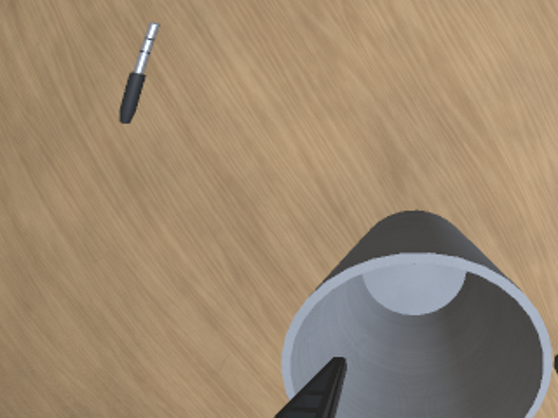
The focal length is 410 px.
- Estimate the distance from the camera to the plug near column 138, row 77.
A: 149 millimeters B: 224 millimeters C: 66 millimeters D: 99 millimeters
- B
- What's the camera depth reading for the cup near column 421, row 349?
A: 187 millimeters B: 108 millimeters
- A
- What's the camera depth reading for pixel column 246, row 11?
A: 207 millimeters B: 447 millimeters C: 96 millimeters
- A
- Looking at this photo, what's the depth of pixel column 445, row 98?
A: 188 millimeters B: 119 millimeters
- A
